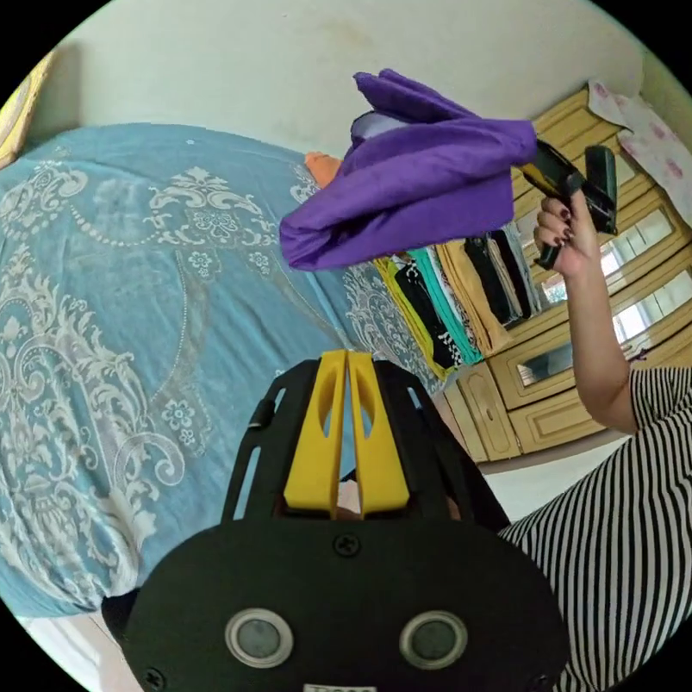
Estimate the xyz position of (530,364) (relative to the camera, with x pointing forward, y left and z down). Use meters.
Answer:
(1.120, -1.028, 0.085)

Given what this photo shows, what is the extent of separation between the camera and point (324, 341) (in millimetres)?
388

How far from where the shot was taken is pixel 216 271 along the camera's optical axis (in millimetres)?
317

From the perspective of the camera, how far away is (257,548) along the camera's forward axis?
4.2 cm

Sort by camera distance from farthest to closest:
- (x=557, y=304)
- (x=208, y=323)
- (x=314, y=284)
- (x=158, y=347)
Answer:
1. (x=557, y=304)
2. (x=314, y=284)
3. (x=208, y=323)
4. (x=158, y=347)

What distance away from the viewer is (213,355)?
0.885 feet

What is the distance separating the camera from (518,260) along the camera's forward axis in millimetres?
703

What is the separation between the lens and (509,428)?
123.9 centimetres

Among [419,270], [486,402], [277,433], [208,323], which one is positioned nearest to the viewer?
[277,433]

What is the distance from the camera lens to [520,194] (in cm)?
90.9

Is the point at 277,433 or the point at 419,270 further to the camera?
the point at 419,270

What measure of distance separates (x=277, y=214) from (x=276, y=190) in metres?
0.094

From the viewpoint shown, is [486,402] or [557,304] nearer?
[557,304]

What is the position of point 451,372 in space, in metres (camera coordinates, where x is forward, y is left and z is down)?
(0.556, -0.256, 0.062)

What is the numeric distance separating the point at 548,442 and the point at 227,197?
1.800 metres

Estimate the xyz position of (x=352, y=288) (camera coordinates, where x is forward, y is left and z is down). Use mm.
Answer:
(503, -14, -122)

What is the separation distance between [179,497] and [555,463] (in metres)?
1.654

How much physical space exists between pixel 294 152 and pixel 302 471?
91.1 cm

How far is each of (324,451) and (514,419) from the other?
5.186ft

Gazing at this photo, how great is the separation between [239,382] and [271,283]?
0.572 feet

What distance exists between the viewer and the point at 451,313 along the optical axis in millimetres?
517

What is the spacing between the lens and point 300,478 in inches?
2.54

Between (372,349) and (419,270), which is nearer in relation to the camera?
(372,349)
